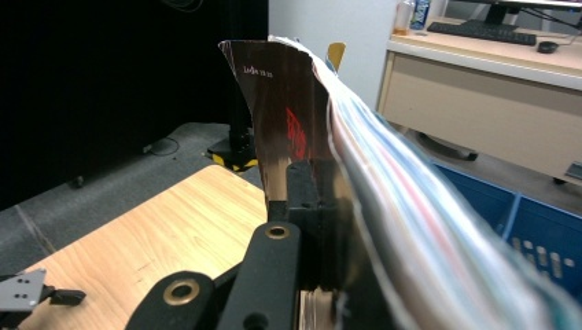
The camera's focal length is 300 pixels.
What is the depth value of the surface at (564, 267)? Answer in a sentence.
I'd estimate 0.28 metres.

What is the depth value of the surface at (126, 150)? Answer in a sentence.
I'd estimate 1.60 metres.

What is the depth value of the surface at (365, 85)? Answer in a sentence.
I'd estimate 1.50 metres.

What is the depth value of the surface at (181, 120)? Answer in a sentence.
I'd estimate 1.81 metres.

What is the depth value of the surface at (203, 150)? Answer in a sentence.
I'd estimate 1.86 metres.

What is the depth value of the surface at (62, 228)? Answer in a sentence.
I'd estimate 1.33 metres.

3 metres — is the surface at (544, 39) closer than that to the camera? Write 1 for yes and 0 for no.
1

